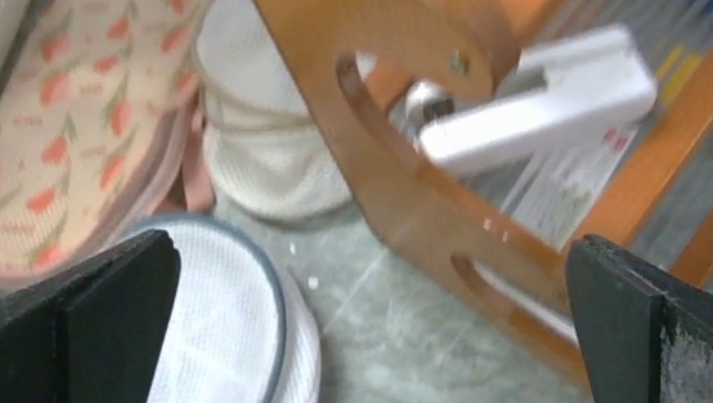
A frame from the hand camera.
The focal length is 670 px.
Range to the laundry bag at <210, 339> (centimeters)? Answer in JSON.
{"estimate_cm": 43.3}

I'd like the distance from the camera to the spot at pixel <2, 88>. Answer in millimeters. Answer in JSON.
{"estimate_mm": 584}

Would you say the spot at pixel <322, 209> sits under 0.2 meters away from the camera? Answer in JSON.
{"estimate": false}

